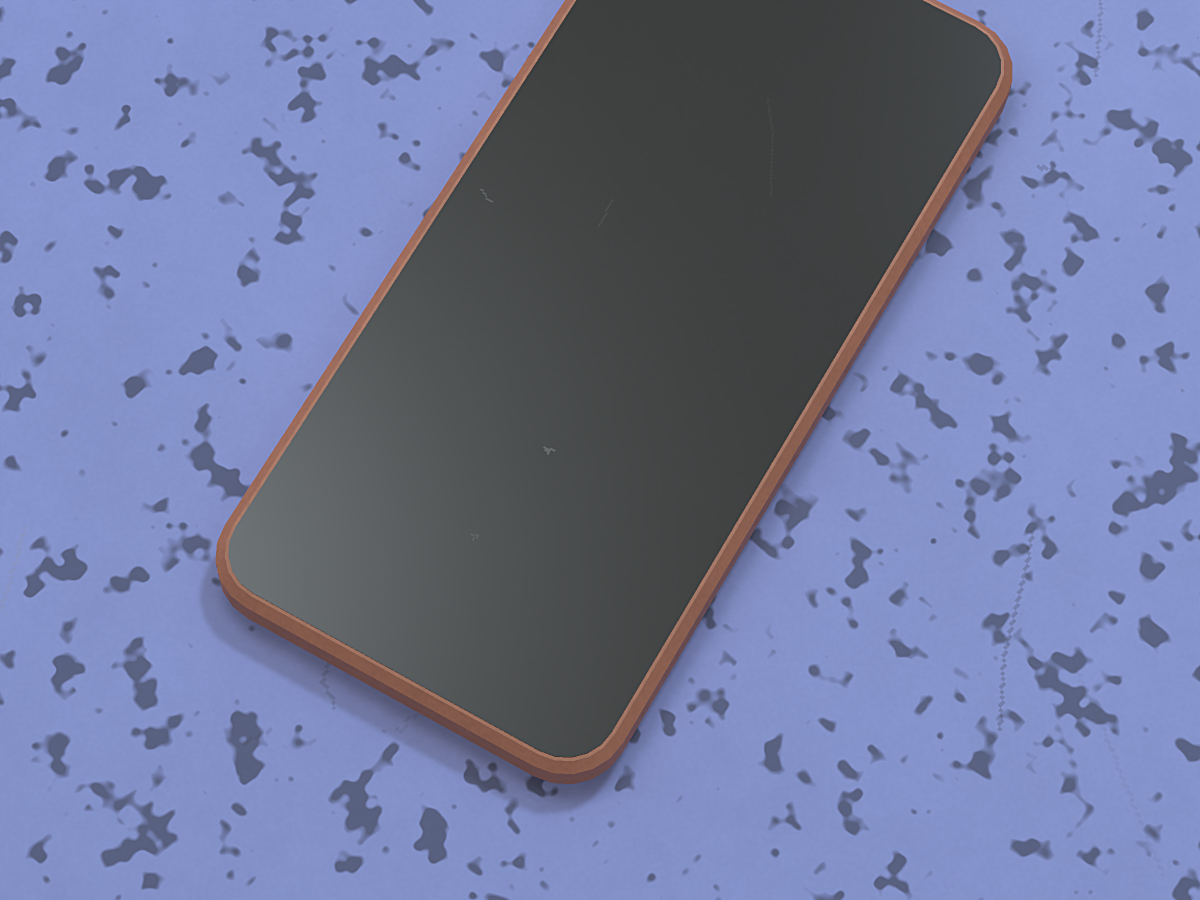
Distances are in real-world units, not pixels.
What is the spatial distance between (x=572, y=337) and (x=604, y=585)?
0.04 meters

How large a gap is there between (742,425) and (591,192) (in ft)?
0.15

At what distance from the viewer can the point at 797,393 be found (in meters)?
0.60

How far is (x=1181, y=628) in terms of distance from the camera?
23.30 inches

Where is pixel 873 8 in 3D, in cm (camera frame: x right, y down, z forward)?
(4.3, -7.0, 62.1)

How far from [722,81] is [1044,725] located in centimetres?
11.3

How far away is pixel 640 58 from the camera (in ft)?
2.02

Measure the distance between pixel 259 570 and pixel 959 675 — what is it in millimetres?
106

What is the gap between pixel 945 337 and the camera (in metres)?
0.61

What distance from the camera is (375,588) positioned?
58.3cm

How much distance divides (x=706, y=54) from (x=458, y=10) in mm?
42

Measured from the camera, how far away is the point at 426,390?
59.5 centimetres

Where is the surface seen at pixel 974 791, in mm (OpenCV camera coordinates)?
(55, 51, 582)

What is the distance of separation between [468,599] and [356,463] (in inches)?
1.08

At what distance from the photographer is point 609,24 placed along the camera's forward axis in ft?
2.03

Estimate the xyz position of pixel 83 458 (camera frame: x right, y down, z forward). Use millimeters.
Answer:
(-79, 1, 599)

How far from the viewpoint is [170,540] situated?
0.59 m

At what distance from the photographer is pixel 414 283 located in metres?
0.60
